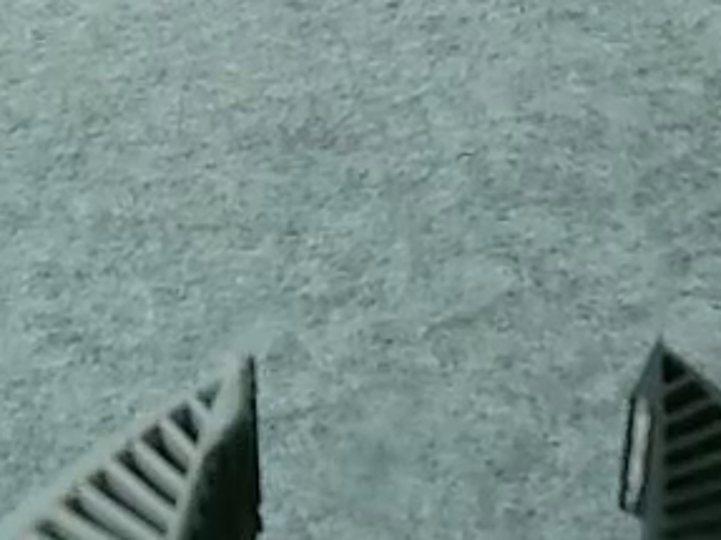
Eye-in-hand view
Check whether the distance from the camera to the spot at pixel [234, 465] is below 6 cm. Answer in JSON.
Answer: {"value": false}
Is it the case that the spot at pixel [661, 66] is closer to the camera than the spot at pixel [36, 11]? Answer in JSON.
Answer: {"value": true}
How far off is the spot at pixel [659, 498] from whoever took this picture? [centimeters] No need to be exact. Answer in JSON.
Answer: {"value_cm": 11}
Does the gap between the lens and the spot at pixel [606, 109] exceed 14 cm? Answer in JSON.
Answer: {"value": true}
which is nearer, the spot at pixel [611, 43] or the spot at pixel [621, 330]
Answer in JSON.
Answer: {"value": "spot at pixel [621, 330]"}
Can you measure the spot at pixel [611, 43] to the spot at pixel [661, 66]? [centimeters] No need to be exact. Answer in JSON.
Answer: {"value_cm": 2}
